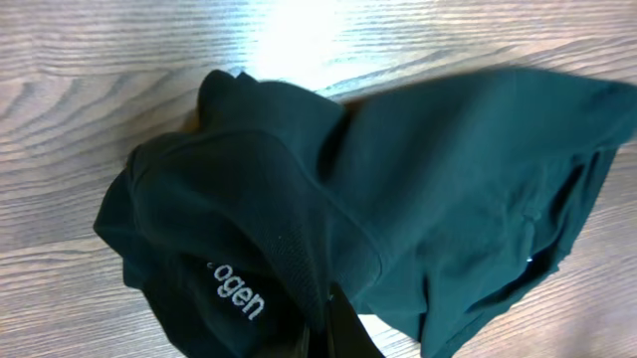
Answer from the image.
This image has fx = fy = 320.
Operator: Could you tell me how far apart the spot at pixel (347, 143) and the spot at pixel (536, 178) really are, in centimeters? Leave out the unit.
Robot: 23
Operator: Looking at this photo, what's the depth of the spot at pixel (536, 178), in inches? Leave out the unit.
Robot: 14
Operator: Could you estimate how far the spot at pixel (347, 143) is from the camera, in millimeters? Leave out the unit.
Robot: 281
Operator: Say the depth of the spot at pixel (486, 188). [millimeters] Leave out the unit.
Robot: 335
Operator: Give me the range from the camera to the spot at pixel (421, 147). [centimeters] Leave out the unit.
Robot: 29
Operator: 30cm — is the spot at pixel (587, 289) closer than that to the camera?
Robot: no
